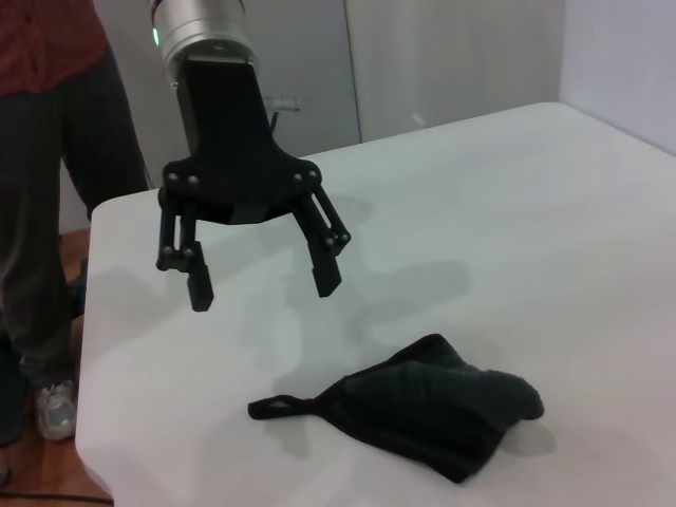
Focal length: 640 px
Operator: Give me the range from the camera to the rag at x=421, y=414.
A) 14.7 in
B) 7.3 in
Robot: A)
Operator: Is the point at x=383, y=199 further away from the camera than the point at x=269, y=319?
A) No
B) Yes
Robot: B)
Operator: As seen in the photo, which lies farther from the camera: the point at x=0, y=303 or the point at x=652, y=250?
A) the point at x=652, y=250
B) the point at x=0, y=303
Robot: B)
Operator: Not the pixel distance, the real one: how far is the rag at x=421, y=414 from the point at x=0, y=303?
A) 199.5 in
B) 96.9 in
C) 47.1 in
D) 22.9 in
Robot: C)
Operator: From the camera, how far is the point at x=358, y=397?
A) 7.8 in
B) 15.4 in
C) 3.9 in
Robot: B)
